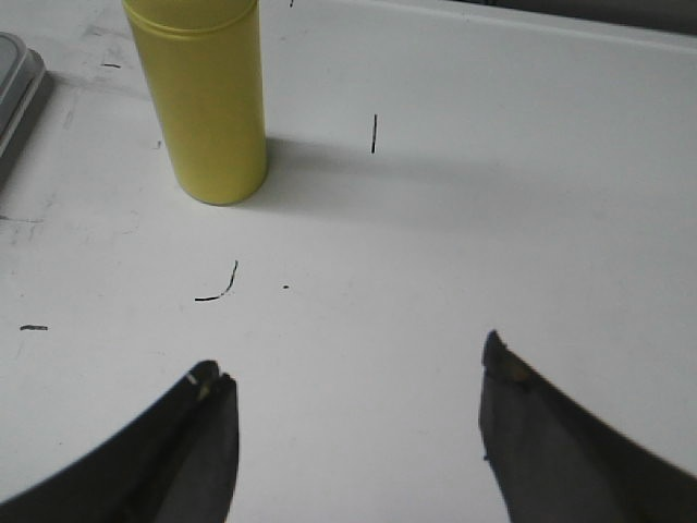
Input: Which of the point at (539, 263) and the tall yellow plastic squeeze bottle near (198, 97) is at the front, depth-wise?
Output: The tall yellow plastic squeeze bottle near (198, 97), I think.
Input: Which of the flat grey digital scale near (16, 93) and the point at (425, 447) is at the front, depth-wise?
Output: The point at (425, 447), I think.
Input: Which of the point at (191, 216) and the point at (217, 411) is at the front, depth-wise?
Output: The point at (217, 411), I think.
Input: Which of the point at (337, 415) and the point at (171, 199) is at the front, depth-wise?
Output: The point at (337, 415), I think.
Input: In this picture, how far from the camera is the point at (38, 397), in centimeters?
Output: I'd say 29.6 cm.
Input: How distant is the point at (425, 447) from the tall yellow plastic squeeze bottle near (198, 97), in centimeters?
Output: They're about 22.6 cm apart.
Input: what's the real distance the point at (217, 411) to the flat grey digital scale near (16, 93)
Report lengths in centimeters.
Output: roughly 35.0 cm
